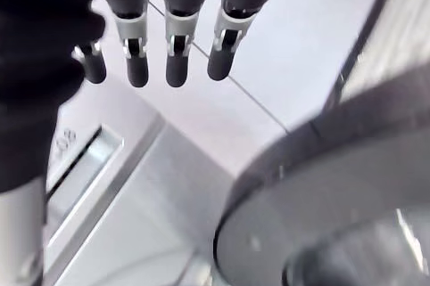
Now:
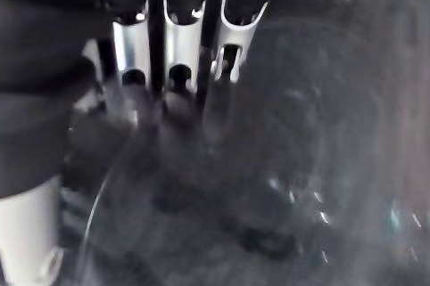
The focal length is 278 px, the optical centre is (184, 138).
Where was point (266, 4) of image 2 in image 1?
on the gripper
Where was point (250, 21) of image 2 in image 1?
on the gripper
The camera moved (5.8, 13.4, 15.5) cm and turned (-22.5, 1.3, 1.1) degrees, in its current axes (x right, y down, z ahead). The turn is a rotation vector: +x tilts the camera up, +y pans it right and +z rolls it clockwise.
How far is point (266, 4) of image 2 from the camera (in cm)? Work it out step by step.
Same point in image 1: it moves with the camera, so can't triangulate
Depth ≈ 5.9 cm
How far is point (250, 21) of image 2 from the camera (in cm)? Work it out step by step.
Same point in image 1: it moves with the camera, so can't triangulate
Depth ≈ 6.3 cm
